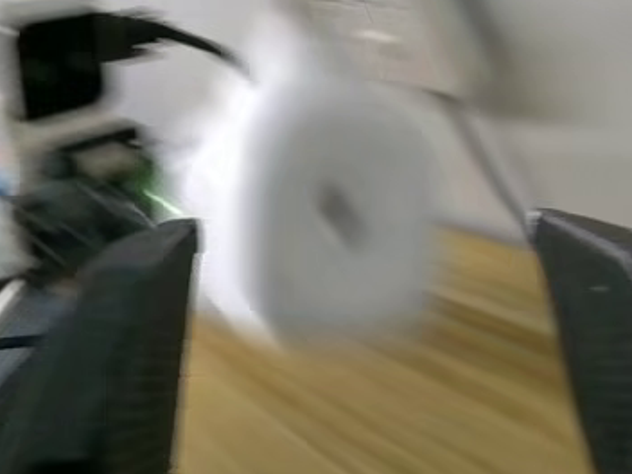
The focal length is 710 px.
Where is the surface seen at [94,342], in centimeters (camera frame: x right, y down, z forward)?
(-2.2, 1.0, 7.1)

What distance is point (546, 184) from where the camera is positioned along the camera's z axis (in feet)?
1.479

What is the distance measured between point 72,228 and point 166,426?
0.552 ft

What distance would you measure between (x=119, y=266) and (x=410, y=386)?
0.423 metres

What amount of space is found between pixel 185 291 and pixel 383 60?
0.313m

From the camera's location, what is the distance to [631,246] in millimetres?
83

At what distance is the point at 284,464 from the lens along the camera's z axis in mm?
510

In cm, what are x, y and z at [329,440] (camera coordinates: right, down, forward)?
(0.9, 13.9, 49.8)

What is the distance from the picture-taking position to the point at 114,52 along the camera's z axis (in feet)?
0.838

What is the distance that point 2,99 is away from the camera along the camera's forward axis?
0.239 metres

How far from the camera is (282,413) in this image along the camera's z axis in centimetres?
53.7

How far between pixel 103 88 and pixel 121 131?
0.064 feet

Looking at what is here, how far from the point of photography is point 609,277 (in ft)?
0.270

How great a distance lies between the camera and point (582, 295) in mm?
90

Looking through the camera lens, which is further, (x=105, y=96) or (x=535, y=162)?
(x=535, y=162)

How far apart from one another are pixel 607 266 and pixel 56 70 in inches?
8.43

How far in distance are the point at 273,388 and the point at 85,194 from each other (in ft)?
1.142

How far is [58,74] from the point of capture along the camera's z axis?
24.5 cm

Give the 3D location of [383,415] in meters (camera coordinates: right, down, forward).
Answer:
(0.045, 0.119, 0.485)

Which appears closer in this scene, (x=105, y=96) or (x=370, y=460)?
(x=105, y=96)
